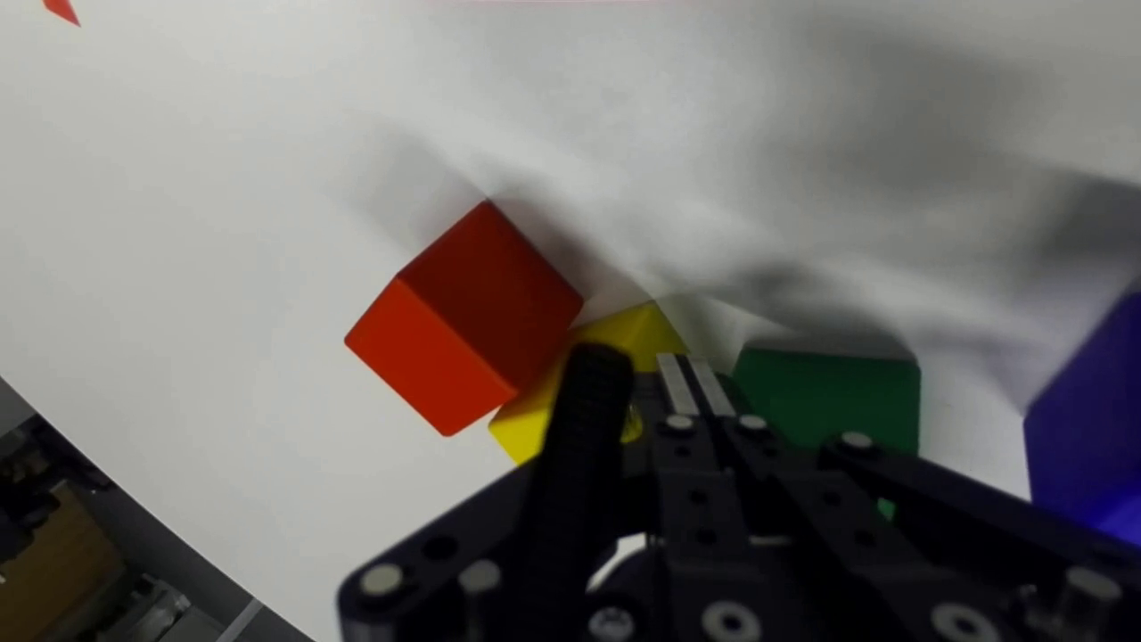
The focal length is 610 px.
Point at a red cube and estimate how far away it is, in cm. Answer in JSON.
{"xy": [463, 321], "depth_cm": 18.3}
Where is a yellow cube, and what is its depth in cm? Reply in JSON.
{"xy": [637, 335], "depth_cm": 19.4}
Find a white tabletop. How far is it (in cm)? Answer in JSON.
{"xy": [195, 195], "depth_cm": 28.8}
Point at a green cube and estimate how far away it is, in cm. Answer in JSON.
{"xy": [830, 393], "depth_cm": 17.4}
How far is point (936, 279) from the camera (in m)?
0.159
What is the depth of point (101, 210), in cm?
33.8
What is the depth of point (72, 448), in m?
4.301
